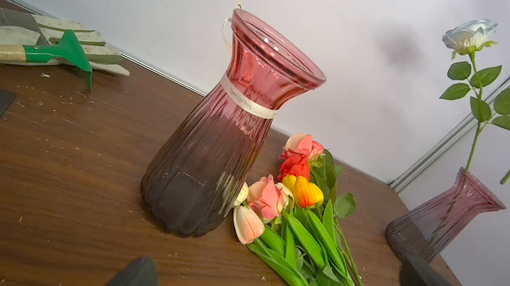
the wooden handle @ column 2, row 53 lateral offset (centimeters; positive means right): -31
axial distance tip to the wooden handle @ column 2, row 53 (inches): 9
